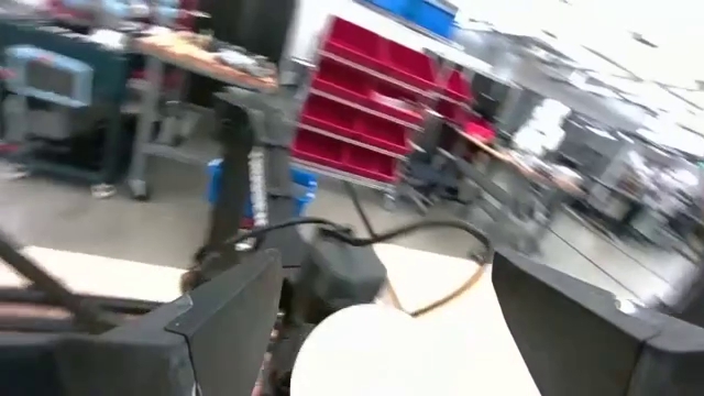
Q: Estimate how far from the lens point (314,157) is. Tell me briefly.
A: About 3.47 m from the camera.
Q: I want to know how far point (378,86) is from point (53,293). Tell me briefly.
A: Looks like 3.26 m.
Q: Depth check: is point (53,293) in front of point (378,86) from the camera's point of view?
A: Yes
Q: how far away is point (545,318) from the camera in this shot
Tell me briefly.
A: Roughly 0.08 m.
Q: what's the gap in depth from point (224,72) to point (531,210)
Answer in a sentence.
A: Point (531,210) is farther by 1.27 m.
Q: Determine whether point (406,191) is located at a distance greater than 6 m from the camera.
A: No
